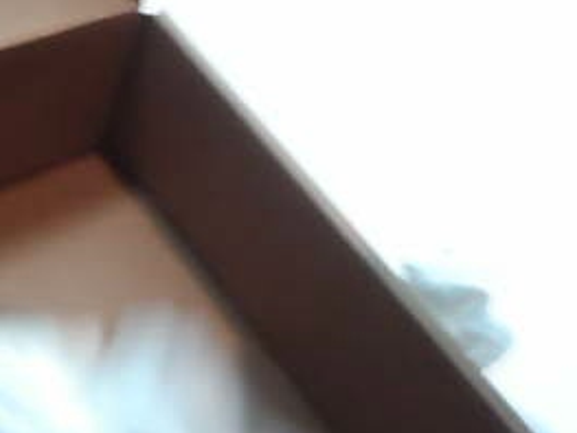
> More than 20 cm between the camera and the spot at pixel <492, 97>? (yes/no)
Yes
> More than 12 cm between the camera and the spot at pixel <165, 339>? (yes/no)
Yes
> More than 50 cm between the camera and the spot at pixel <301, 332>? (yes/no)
No
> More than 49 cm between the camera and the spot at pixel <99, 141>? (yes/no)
No
